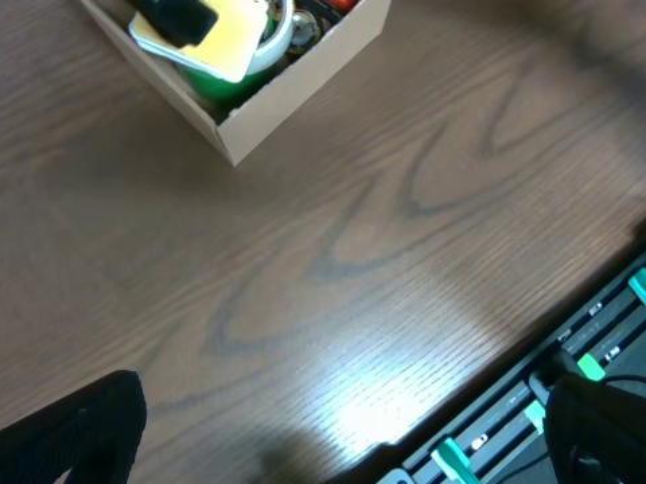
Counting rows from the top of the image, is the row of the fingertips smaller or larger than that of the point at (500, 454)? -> Smaller.
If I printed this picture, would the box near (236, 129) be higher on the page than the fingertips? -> Yes.
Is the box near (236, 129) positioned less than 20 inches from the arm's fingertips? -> Yes.
